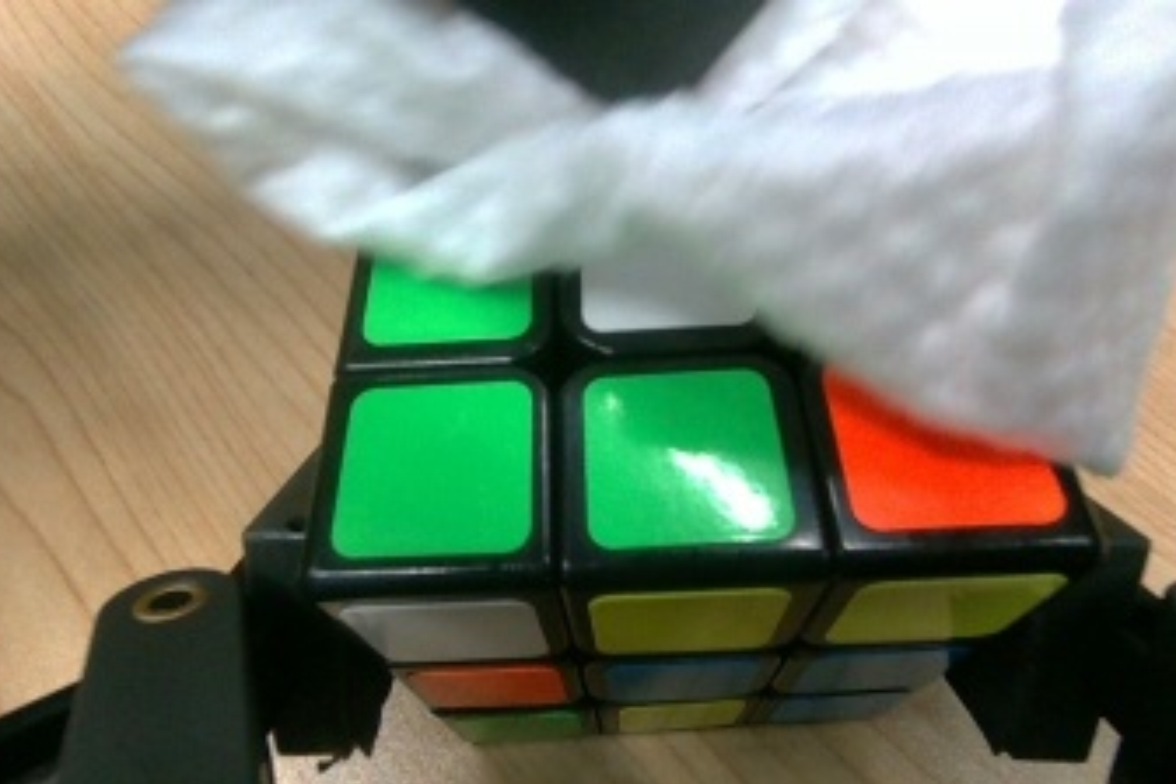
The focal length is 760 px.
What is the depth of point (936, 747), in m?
0.094
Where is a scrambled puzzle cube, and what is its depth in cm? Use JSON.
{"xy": [659, 526], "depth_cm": 5.6}
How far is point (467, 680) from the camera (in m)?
0.071
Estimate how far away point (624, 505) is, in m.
0.057
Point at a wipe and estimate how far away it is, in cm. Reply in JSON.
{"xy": [813, 194], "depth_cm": 5.3}
